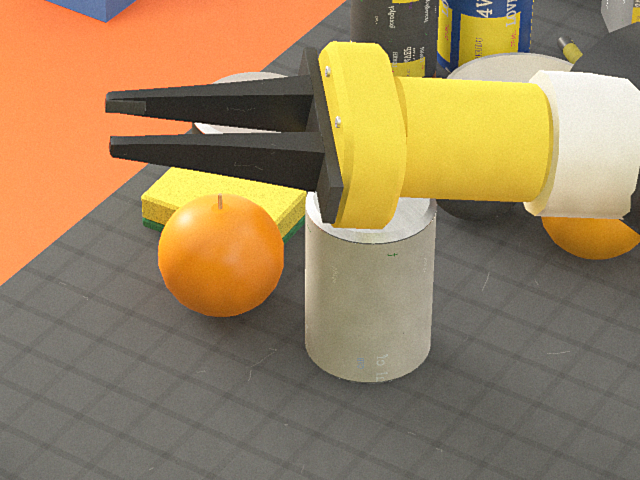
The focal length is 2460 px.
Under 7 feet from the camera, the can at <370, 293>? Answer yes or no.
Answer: Yes
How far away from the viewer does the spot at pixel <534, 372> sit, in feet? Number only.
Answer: 4.7
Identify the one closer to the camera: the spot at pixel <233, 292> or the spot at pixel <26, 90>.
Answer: spot at pixel <233, 292>
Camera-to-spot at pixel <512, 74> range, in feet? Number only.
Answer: 5.4
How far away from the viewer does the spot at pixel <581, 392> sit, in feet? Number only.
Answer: 4.7
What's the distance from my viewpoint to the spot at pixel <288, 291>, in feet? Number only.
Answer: 4.9
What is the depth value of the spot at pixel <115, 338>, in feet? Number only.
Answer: 4.8
